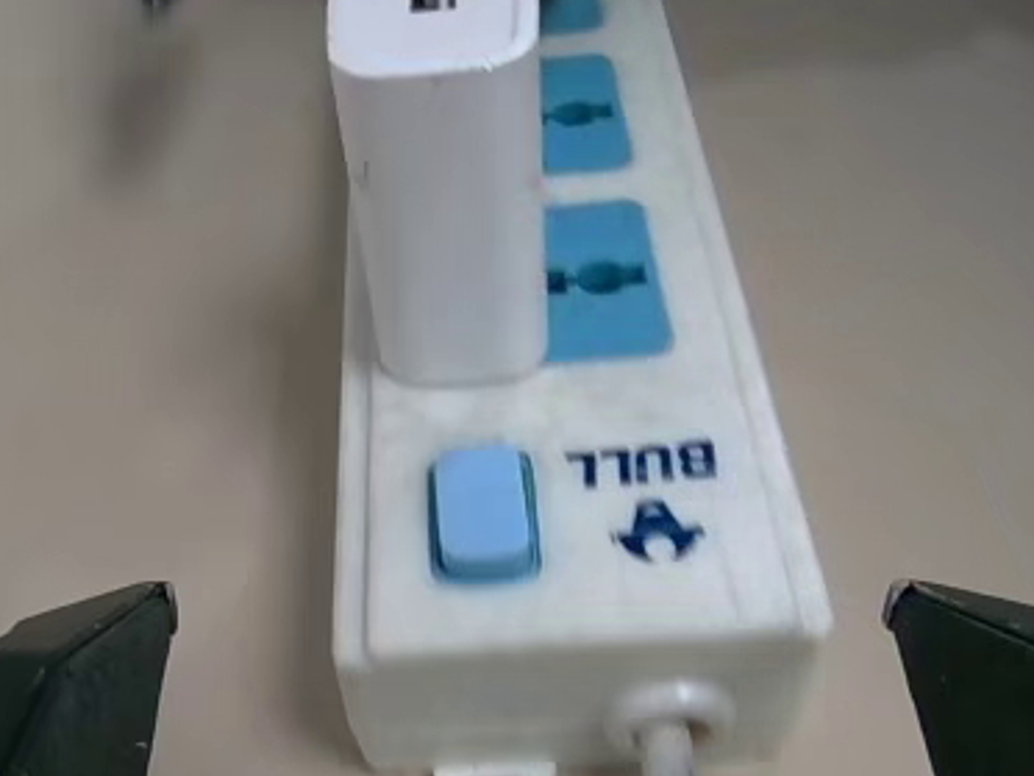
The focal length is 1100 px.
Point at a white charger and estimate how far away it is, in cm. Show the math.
Location: (440, 148)
Edges: (342, 144), (539, 140)
Span in the image = √((539 − 342)² + (144 − 140)²) = 197 px
True span ≈ 2.5 cm
Distance from the camera = focal length × true span ÷ span in the image = 1100 × 2.5 ÷ 197 = 14.0 cm
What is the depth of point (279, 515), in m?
0.201
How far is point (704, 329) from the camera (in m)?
0.171
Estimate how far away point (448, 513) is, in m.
0.149
